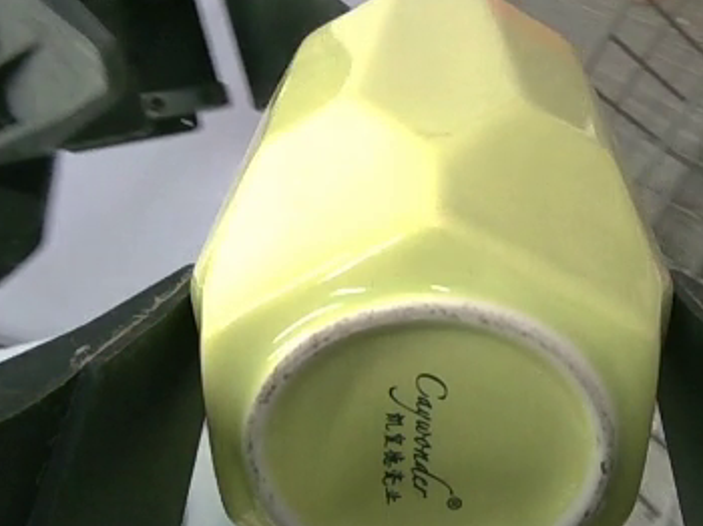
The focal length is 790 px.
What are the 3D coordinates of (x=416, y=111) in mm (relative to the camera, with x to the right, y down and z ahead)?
(9, -22, 111)

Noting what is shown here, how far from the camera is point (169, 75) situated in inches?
11.38

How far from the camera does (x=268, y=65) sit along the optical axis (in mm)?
279

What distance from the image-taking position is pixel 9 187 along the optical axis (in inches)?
14.43

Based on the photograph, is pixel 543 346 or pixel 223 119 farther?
pixel 223 119

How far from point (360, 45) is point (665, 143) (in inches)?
15.10

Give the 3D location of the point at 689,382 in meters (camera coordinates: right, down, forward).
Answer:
(0.051, 0.018, 0.116)

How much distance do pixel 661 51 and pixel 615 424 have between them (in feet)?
1.525

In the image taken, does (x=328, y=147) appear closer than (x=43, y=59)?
Yes

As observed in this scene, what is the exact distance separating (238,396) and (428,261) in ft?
0.097

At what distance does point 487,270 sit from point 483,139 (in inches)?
0.88

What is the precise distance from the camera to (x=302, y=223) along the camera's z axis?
102 millimetres

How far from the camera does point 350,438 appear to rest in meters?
0.102

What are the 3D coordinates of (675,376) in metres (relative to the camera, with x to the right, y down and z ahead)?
(0.053, 0.019, 0.125)

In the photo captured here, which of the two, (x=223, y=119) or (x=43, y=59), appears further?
(x=223, y=119)

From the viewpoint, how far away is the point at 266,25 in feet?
0.895

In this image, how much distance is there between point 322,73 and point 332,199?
0.145 ft

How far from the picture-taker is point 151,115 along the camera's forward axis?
0.280 m

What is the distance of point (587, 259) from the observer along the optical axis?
0.096m

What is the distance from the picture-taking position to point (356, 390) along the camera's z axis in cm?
9.8

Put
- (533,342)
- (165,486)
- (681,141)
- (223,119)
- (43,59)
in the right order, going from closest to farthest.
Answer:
(533,342)
(165,486)
(43,59)
(681,141)
(223,119)

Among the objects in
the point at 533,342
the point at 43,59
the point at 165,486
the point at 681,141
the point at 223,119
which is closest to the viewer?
the point at 533,342
